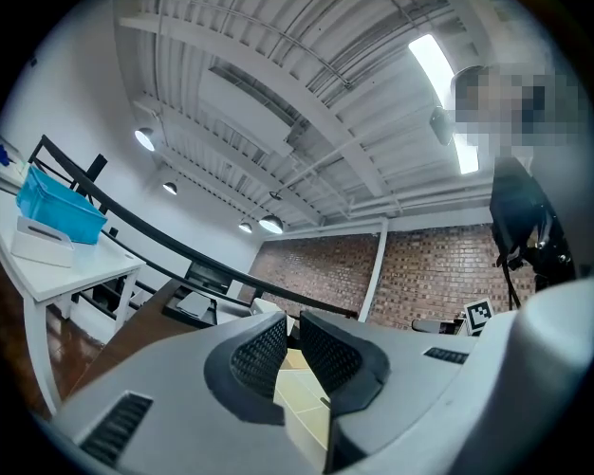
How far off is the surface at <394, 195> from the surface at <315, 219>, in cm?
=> 225.8 centimeters or so.
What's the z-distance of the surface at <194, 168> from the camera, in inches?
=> 155.4 inches or so.
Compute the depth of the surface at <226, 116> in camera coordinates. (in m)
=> 1.676 meters.
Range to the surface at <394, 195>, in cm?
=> Close to 185.2 centimeters.
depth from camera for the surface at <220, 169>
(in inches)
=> That's 149.4 inches.
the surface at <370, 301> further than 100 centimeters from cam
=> Yes.
